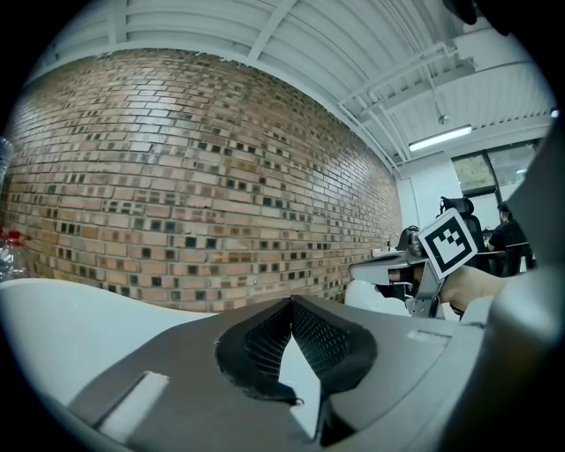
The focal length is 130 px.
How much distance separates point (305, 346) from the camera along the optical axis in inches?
3.14

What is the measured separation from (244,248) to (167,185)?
460mm

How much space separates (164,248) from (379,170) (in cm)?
261.7

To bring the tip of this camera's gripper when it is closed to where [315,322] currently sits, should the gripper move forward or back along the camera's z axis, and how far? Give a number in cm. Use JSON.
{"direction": "back", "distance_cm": 3.8}

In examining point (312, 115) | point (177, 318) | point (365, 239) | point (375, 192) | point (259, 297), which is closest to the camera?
point (177, 318)

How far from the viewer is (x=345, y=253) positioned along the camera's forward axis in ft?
3.387

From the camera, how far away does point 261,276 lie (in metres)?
0.651

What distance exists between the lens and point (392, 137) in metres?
1.663

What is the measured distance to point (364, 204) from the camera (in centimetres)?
130.2

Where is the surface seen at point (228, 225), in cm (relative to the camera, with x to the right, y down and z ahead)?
(-26.1, 0.0, 59.2)

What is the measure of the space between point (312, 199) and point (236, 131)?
25.14 inches

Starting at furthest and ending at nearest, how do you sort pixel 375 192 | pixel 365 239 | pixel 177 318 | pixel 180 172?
pixel 375 192 → pixel 365 239 → pixel 180 172 → pixel 177 318

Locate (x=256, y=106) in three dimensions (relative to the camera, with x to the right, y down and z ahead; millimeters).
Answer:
(-193, -824, 728)

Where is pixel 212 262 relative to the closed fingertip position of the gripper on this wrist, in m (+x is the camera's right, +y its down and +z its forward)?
(-0.327, 0.111, 0.428)

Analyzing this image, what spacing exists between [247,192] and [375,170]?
1.983m

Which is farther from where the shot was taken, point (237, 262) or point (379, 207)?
point (379, 207)

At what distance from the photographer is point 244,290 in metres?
0.595

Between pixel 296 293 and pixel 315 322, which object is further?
pixel 296 293

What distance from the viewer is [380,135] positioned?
1.763m

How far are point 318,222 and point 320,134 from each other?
82.8 cm

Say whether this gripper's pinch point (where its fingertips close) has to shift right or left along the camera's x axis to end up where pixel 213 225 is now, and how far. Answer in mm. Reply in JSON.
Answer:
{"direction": "left", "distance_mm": 328}

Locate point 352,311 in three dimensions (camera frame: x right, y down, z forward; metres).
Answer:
(0.045, 0.056, 0.073)

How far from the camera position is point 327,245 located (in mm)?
927

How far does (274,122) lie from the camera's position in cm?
79.5

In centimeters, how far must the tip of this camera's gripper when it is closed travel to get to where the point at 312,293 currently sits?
83.0

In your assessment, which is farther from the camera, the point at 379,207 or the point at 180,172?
the point at 379,207

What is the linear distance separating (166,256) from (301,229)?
0.710 meters
